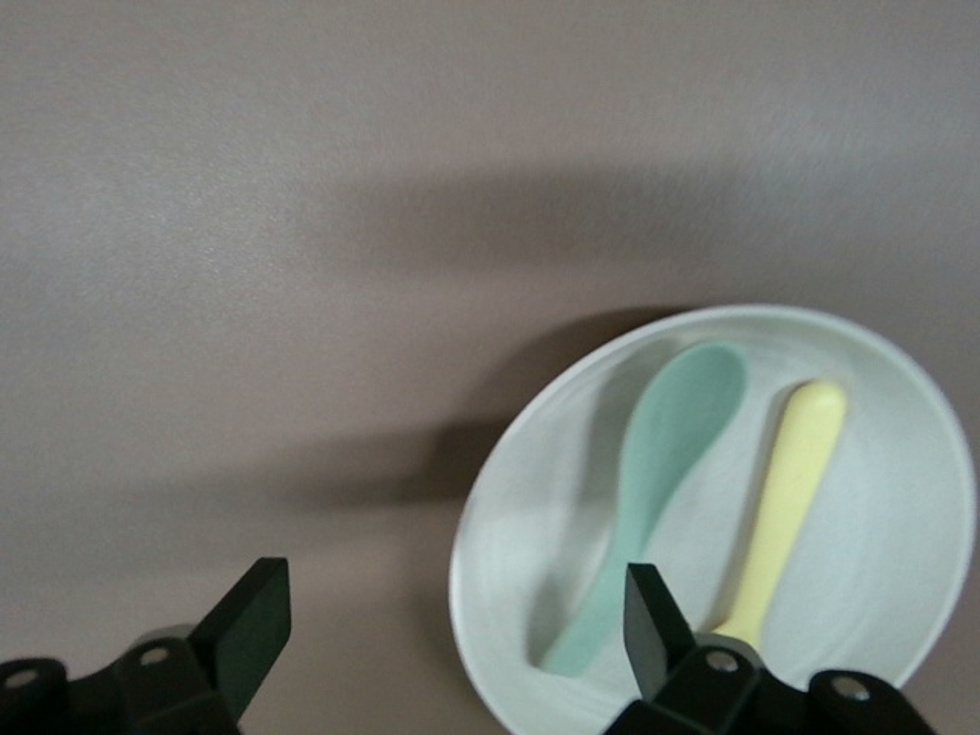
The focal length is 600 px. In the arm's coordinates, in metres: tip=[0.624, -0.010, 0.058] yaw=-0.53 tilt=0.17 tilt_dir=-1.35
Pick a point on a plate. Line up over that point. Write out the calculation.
Plate: at (868, 588)
Spot straight below the gripper: (448, 503)
Gap right in the image ≈ 0.179 m
Gap up in the image ≈ -0.052 m
Image right, in the arm's axes = (cos(yaw), sin(yaw)) = (cos(-0.53), sin(-0.53)) = (0.863, -0.506)
Image up, in the arm's axes = (-sin(yaw), cos(yaw)) = (0.506, 0.863)
Move = gap right · image right + gap up · image up = 0.179 · (0.863, -0.506) + (-0.052) · (0.506, 0.863) = (0.128, -0.135) m
New position = tip + move = (0.624, -0.010) + (0.128, -0.135) = (0.752, -0.145) m
Length of the move = √(0.128² + (-0.135)²) = 0.186 m
Already lined up (within 0.02 m)? 0.186 ≥ 0.02, so no
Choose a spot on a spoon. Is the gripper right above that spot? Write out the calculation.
Spoon: at (692, 398)
Spot straight below the gripper: (448, 503)
Gap right in the image ≈ 0.089 m
Gap up in the image ≈ 0.040 m
Image right, in the arm's axes = (cos(yaw), sin(yaw)) = (cos(-0.53), sin(-0.53)) = (0.863, -0.506)
Image up, in the arm's axes = (-sin(yaw), cos(yaw)) = (0.506, 0.863)
Move = gap right · image right + gap up · image up = 0.089 · (0.863, -0.506) + 0.040 · (0.506, 0.863) = (0.097, -0.011) m
New position = tip + move = (0.624, -0.010) + (0.097, -0.011) = (0.721, -0.021) m
Length of the move = √(0.097² + (-0.011)²) = 0.098 m
Lined up (within 0.02 m)? 0.098 ≥ 0.02, so no
